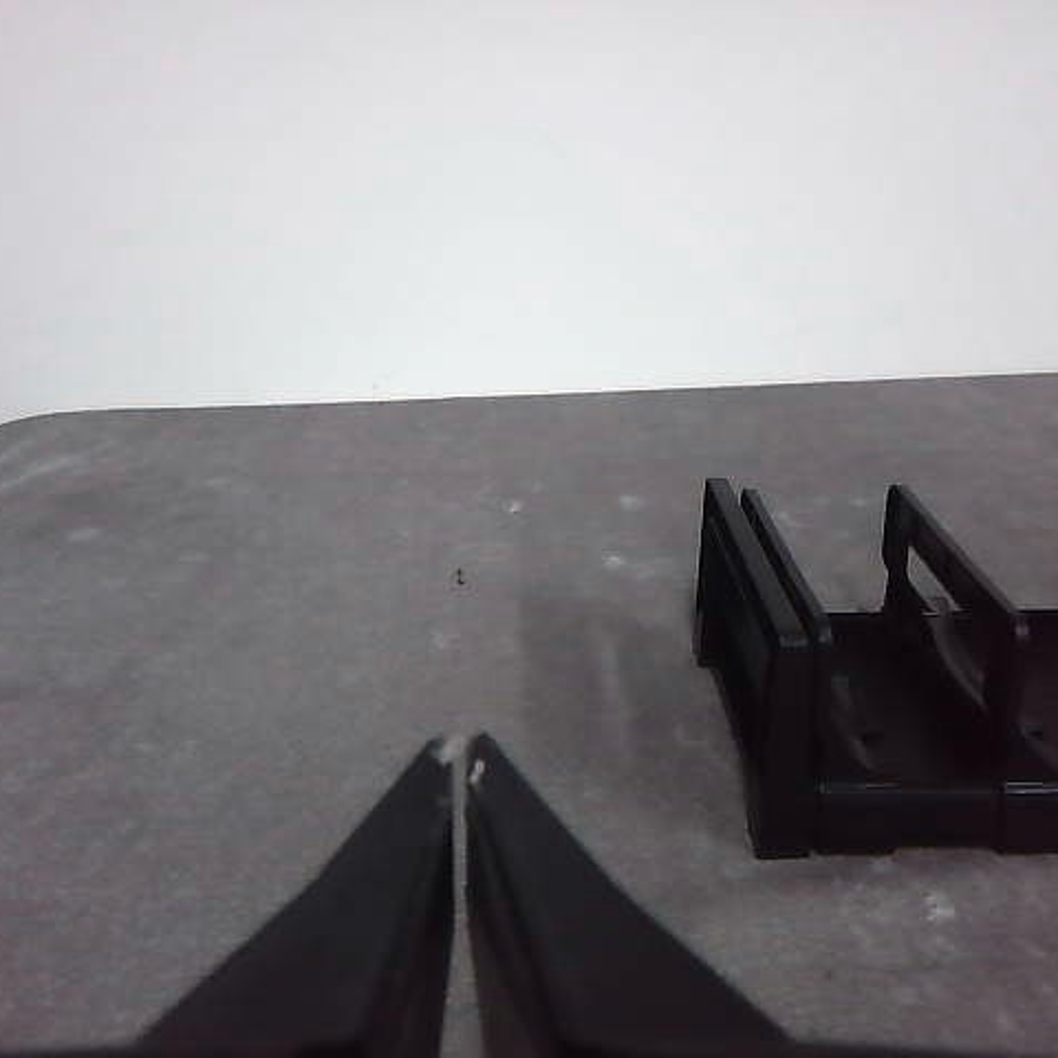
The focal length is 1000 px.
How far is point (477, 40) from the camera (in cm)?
63.9
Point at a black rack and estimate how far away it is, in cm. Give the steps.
Location: (929, 693)
Edges: (920, 501), (920, 845)
Size in pixels = 845 - 501 = 344 px
Physical size: about 12.1 cm
Depth = focal length * physical size / size in pixels = 1000 * 12.1 / 344 = 35.2 cm
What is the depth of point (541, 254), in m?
0.70
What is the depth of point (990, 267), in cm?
69.6
